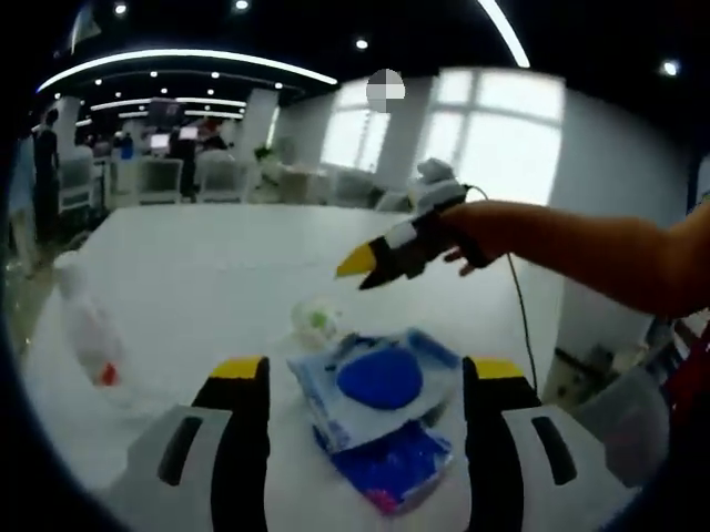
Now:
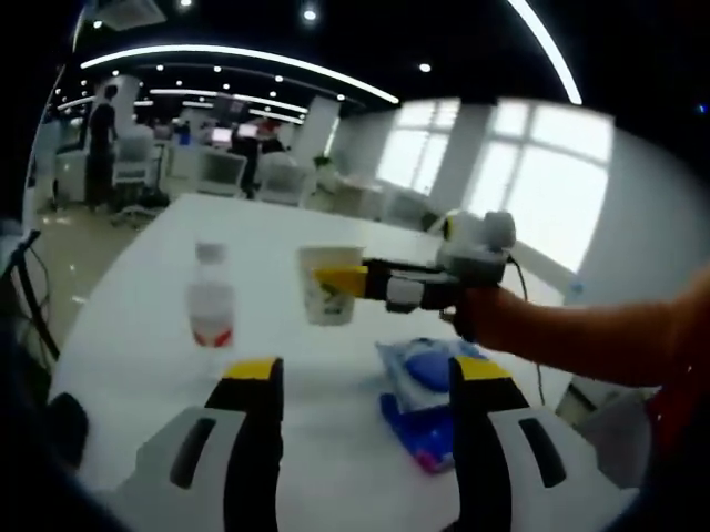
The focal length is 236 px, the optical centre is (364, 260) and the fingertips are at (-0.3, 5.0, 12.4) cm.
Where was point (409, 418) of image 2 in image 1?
[349, 454]
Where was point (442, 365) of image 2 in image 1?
[389, 372]
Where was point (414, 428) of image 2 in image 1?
[360, 462]
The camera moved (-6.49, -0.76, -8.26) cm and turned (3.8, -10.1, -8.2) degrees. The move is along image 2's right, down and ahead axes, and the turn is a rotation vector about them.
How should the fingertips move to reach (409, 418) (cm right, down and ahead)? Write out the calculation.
Same point in image 1: (349, 454)
Lens distortion: too large to triangulate
Depth by eye ≈ 24.4 cm
Right of the camera ≈ 5.7 cm
Down from the camera ≈ 19.9 cm
From the fingertips = (right, down, depth) − fingertips = (5.7, 19.9, 24.4) − (-0.3, 5.0, 12.4) = (6.0, 14.9, 12.0) cm
Is that point where the fingertips would close? no
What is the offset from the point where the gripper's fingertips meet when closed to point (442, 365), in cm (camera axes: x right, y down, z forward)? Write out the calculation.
Same point in image 1: (389, 372)
Lens distortion: too large to triangulate
Depth by eye ≈ 31.0 cm
Right of the camera ≈ 11.5 cm
Down from the camera ≈ 15.5 cm
From the fingertips = (right, down, depth) − fingertips = (11.5, 15.5, 31.0) − (-0.3, 5.0, 12.4) = (11.8, 10.5, 18.6) cm
Is that point where the fingertips would close? no
